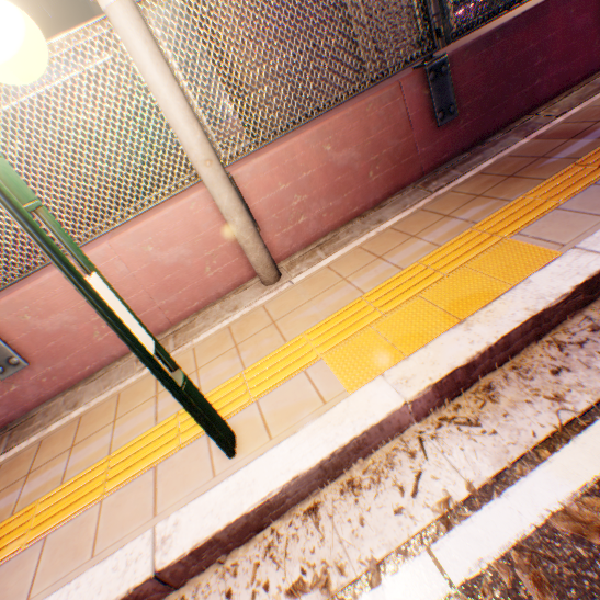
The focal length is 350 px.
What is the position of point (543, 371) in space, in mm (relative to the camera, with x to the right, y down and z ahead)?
(1209, 350, 1780)

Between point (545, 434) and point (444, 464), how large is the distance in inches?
17.5

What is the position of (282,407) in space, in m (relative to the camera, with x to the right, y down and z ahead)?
(-0.10, 0.61, 2.05)

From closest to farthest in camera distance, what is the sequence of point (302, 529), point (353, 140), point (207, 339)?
point (302, 529) < point (207, 339) < point (353, 140)

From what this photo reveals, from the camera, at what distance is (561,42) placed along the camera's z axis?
3.66 meters

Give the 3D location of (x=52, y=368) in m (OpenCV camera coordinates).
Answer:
(-2.23, 0.60, 3.15)

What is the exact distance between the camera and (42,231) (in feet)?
3.98

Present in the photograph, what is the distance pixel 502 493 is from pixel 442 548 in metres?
0.33

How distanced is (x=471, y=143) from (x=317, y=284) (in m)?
2.44

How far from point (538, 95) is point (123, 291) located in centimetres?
478

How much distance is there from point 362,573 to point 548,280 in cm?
172

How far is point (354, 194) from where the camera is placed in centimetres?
352

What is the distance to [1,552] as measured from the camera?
2.07 m

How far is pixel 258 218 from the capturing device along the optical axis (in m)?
3.27

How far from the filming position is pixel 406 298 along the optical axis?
7.61ft

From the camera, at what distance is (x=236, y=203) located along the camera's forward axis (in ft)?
9.38

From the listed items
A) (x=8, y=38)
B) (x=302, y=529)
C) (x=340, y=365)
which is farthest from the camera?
(x=340, y=365)

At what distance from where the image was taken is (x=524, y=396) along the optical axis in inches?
67.9

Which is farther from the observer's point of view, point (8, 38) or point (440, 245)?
point (440, 245)

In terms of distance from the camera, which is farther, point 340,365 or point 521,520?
point 340,365

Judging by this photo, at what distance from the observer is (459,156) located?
374cm

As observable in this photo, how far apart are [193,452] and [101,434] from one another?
0.98m

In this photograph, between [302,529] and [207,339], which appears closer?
[302,529]
